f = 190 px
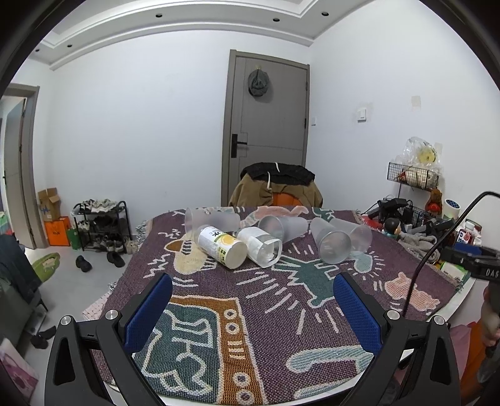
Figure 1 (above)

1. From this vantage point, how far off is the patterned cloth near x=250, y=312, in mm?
285
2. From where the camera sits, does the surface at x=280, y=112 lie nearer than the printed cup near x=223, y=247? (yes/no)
No.
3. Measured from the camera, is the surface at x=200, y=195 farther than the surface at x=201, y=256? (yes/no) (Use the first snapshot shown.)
Yes.
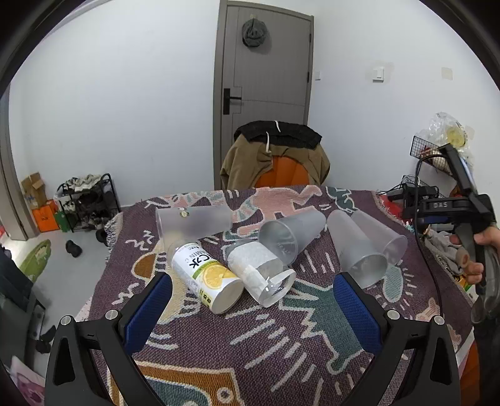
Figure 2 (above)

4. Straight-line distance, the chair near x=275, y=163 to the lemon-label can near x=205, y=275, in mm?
971
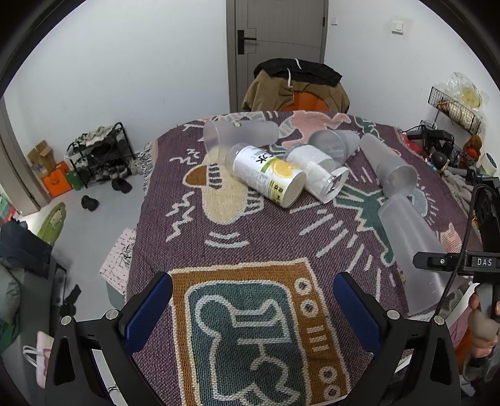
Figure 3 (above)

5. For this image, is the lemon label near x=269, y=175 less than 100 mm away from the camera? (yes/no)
No.
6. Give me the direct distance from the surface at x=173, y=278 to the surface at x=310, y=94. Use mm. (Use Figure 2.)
1890
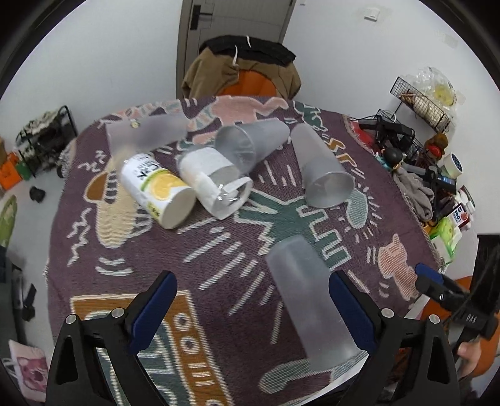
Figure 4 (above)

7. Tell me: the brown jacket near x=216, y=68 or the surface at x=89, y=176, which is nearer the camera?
surface at x=89, y=176
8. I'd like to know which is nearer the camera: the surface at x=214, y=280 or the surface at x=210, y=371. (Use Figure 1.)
surface at x=210, y=371
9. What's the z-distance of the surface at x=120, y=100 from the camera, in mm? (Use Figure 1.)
1333
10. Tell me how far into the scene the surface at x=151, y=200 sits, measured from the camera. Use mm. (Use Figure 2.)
479
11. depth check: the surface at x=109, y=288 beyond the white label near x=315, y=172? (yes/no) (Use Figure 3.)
Yes.
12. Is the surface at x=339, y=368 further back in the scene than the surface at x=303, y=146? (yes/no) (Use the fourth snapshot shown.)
No.
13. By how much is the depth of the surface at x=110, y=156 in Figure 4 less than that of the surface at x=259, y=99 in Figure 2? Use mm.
1173
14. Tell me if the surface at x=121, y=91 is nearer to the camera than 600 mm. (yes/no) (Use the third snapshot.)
No.
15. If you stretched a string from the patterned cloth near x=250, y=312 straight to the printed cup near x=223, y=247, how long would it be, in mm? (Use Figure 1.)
150
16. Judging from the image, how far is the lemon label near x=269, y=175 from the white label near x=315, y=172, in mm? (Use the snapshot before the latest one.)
75
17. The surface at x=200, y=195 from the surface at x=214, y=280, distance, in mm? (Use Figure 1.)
1643
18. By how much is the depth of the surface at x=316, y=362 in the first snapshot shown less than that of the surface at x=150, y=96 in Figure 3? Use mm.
1081
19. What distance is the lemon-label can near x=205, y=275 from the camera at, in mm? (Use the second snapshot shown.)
248
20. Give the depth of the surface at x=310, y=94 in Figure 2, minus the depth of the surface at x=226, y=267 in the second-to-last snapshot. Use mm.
1271
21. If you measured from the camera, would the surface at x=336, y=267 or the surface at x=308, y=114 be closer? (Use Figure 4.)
surface at x=336, y=267
